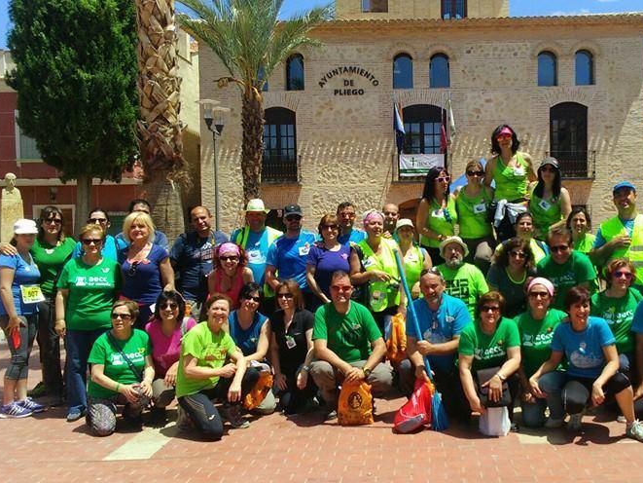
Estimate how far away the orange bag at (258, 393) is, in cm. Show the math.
Opposite edges: (271, 371), (246, 410)
Physical span ≈ 38.1 cm
Apparent span = sqrt((271 - 246)^2 + (410 - 371)^2) = 46 px
Focal length ≈ 720 px
Depth = focal length * physical span / apparent span = 720 * 38.1 / 46 = 596.3 cm
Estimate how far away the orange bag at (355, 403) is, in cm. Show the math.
Opposite edges: (355, 380), (355, 426)
Physical span ≈ 36.6 cm
Apparent span = 426 - 380 = 46 px
Depth = focal length * physical span / apparent span = 720 * 36.6 / 46 = 572.9 cm
